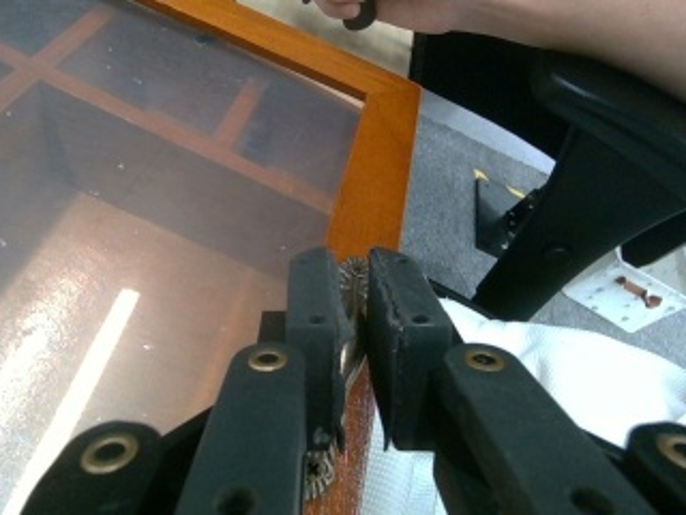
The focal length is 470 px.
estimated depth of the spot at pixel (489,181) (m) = 1.568
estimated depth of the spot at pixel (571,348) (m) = 0.278
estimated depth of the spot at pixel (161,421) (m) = 0.154
